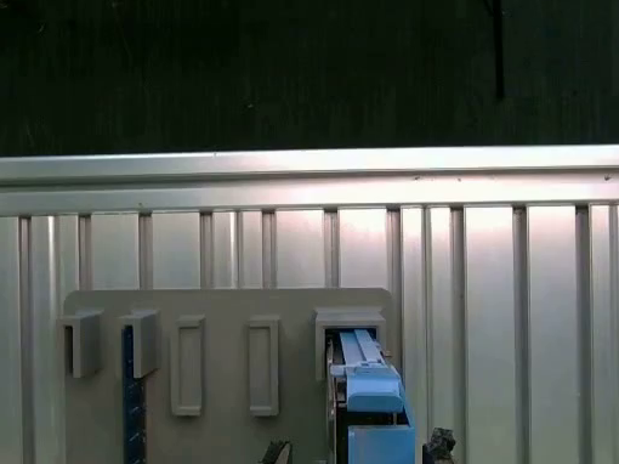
[INFO] estimated depth of the point at x=106, y=197: 313 mm
[INFO] measured depth of the point at x=300, y=306: 295 mm
[INFO] farther from viewpoint the point at x=463, y=184 vs the point at x=34, y=147: the point at x=34, y=147
[INFO] the point at x=147, y=273 distance to camera: 310 mm
[INFO] measured distance the point at x=300, y=306 to the point at x=95, y=282: 133 mm
[INFO] the point at x=597, y=441 distance from viewpoint: 289 mm
[INFO] distance from camera to the point at x=95, y=282: 310 mm
